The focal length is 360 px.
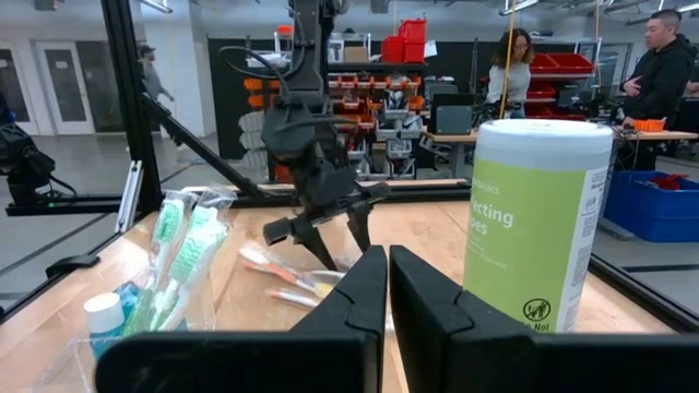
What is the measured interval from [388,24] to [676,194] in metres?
3.621

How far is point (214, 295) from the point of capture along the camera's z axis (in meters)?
0.434

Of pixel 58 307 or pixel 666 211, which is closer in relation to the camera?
pixel 58 307

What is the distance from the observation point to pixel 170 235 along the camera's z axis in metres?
0.225

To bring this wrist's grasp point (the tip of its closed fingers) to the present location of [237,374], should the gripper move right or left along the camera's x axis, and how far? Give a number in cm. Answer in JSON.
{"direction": "left", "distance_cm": 2.2}

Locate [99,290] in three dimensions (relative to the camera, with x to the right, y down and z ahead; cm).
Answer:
(-32.0, 11.7, 44.8)

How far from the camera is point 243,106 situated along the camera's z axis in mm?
3620

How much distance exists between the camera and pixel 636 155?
8.595ft

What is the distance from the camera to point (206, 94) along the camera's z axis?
4.810 m

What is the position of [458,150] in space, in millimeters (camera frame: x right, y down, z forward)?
(765, -348, 2510)

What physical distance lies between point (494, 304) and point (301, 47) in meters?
0.365

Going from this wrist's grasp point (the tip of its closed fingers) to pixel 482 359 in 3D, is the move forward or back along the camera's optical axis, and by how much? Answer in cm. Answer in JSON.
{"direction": "back", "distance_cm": 6.3}

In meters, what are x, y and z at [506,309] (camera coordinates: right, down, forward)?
(0.143, 0.101, 0.323)

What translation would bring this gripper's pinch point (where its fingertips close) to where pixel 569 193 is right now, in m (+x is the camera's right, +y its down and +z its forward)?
(0.162, -0.023, 0.167)

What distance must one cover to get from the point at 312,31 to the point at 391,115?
6.087 ft

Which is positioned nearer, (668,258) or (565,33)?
(668,258)

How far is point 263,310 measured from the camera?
407 millimetres

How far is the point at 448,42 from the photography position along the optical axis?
4.679 metres

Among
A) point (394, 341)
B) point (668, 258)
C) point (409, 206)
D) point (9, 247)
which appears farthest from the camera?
point (9, 247)

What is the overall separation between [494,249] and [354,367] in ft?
1.015

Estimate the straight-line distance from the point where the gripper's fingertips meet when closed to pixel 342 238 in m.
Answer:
0.485

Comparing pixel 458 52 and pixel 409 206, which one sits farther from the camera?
pixel 458 52

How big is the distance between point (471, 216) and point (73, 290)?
0.494 m

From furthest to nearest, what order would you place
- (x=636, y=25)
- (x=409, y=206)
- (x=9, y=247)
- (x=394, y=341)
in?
(x=636, y=25)
(x=9, y=247)
(x=409, y=206)
(x=394, y=341)

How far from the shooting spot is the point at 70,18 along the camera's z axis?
13.892 ft

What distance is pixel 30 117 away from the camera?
14.743 feet

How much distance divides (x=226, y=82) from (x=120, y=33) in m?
3.208
